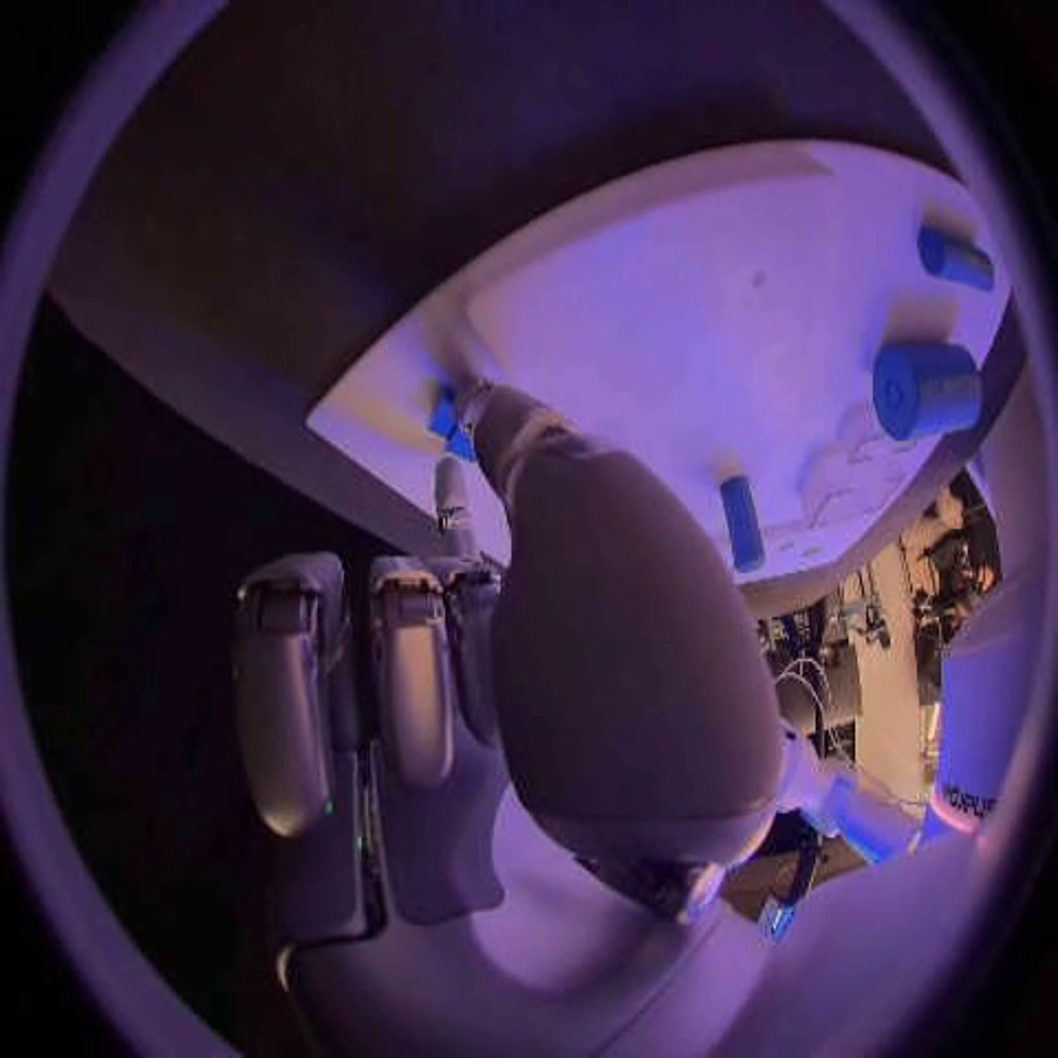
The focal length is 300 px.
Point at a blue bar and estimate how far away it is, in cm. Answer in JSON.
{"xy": [741, 527], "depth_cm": 12.1}
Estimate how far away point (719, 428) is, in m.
0.10
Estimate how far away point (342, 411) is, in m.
0.12
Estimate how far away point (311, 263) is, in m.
0.07
